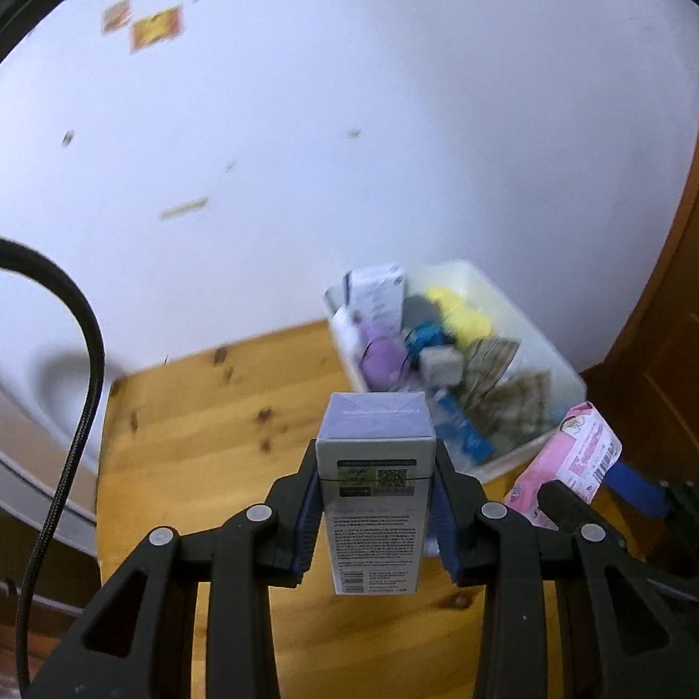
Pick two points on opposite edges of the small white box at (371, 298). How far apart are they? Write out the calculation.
Physical size ≈ 7.4 cm
Endpoints: (345, 297), (403, 300)
Size in pixels = √((403 - 345)² + (300 - 297)²) = 58 px
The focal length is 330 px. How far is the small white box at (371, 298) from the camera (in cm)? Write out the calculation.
Distance = focal length × physical size / size in pixels = 330 × 7.4 / 58 = 42.1 cm
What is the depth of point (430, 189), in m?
0.444
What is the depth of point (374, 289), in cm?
40.1
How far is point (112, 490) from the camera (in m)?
0.336
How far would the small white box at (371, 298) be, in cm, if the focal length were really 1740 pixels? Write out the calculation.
Distance = focal length × physical size / size in pixels = 1740 × 7.4 / 58 = 222.0 cm
